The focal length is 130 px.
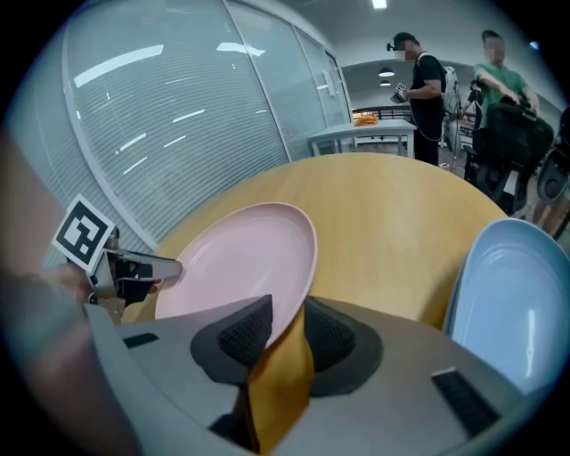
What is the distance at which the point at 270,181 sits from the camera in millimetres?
480

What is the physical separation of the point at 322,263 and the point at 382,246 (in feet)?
0.259

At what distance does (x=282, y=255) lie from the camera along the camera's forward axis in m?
0.158

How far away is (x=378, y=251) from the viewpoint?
145 mm

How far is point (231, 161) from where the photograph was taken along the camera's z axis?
736 mm

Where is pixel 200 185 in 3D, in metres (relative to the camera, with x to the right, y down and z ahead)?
(-0.464, -0.235, 0.628)

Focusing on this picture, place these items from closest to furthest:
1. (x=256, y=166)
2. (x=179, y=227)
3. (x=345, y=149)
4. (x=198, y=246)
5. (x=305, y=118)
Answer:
(x=198, y=246) → (x=179, y=227) → (x=256, y=166) → (x=305, y=118) → (x=345, y=149)

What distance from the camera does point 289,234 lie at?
0.562 feet

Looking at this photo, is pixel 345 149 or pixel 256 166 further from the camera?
pixel 345 149

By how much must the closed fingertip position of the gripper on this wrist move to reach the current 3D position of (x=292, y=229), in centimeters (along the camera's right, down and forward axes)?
(1.3, -5.4, 6.7)

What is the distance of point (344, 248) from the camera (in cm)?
16.8

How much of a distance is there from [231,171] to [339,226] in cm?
78.1

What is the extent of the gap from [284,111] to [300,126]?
26.7cm

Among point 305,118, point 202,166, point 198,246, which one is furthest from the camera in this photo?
point 305,118

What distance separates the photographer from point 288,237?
6.69 inches

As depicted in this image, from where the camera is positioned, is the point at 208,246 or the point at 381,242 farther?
the point at 208,246

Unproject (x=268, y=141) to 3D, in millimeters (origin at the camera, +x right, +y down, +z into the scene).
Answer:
(-148, -682, 922)

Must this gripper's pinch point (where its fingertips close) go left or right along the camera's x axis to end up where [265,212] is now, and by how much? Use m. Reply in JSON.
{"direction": "left", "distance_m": 0.027}

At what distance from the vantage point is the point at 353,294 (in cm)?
12.2

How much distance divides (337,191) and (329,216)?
3.52 inches

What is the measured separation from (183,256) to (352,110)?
4671 mm

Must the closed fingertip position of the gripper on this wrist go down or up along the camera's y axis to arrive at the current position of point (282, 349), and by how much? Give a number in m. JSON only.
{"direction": "down", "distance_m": 0.058}

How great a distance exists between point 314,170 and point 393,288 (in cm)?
39.1

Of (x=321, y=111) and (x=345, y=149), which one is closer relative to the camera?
(x=321, y=111)

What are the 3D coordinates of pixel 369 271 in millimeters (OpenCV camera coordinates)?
(90, 46, 133)

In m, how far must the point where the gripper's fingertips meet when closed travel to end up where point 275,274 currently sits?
0.042

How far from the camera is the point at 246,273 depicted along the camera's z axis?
0.522 feet
